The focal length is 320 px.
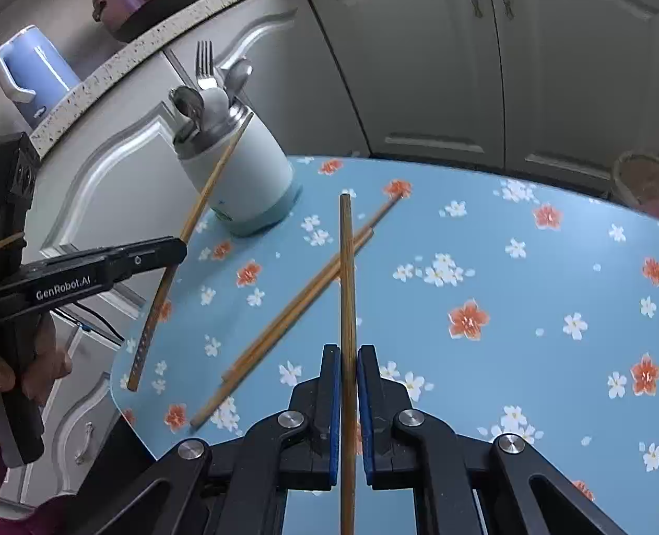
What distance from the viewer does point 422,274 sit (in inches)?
9.85

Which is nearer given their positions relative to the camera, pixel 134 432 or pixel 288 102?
pixel 134 432

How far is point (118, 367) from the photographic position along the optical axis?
1.070ft

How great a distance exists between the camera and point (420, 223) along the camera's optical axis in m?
0.279

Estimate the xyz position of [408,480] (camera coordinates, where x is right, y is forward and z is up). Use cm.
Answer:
(1.8, 6.2, -5.0)

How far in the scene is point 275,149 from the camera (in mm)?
318

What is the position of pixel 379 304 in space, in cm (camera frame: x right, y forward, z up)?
(3.9, 25.1, -2.9)

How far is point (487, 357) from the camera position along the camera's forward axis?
19.5 centimetres

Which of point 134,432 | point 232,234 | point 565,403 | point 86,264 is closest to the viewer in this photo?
point 86,264

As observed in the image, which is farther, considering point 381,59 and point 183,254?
point 381,59

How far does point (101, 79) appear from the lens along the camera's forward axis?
1.101 ft

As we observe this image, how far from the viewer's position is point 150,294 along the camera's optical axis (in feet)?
1.776

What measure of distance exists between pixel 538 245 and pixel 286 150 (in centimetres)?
65.5

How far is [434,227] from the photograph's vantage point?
0.272 meters

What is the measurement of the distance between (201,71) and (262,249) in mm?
216

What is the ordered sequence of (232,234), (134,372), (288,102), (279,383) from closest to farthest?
(134,372) → (279,383) → (232,234) → (288,102)

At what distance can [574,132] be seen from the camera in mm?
588

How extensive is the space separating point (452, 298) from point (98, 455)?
2.322ft

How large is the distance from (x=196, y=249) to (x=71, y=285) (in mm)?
269

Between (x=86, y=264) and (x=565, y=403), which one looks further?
(x=565, y=403)

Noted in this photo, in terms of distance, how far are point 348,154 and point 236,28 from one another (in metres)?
0.545

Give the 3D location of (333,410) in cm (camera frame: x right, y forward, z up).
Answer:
(0.1, 8.2, -3.9)

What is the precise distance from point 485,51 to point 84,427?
1.171 m
